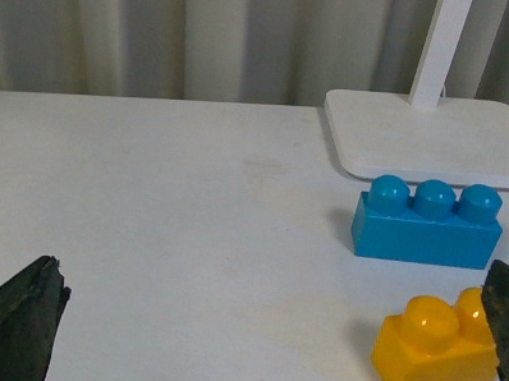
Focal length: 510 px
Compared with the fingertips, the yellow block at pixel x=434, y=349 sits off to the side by 0.097 m to the right.
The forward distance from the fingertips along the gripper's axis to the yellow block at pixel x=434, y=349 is 0.099 m.
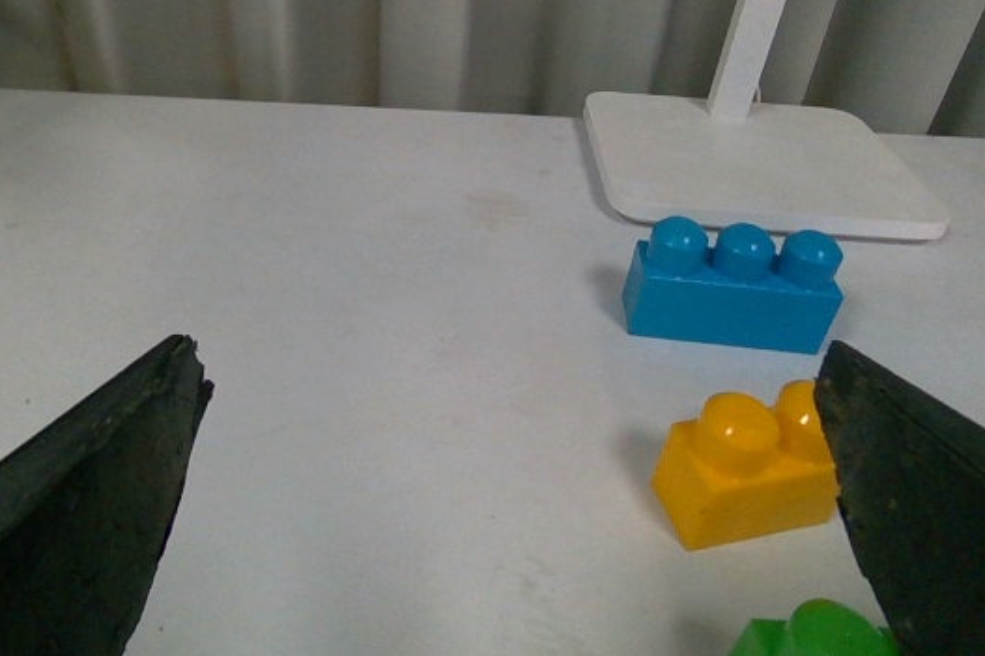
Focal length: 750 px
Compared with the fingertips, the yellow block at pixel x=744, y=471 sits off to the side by 0.098 m to the right.
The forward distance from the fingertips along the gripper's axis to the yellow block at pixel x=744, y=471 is 0.100 m.
